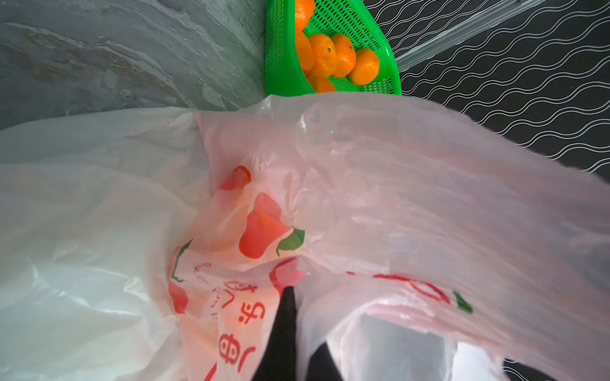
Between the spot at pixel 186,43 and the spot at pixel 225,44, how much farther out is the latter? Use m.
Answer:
0.040 metres
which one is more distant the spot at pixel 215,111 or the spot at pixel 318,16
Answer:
the spot at pixel 318,16
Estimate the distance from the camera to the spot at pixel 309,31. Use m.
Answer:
0.421 metres
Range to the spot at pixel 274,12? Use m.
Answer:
0.301 metres
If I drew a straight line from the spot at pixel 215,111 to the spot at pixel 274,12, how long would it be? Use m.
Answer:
0.165 metres
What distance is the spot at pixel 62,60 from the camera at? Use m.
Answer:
0.177 metres
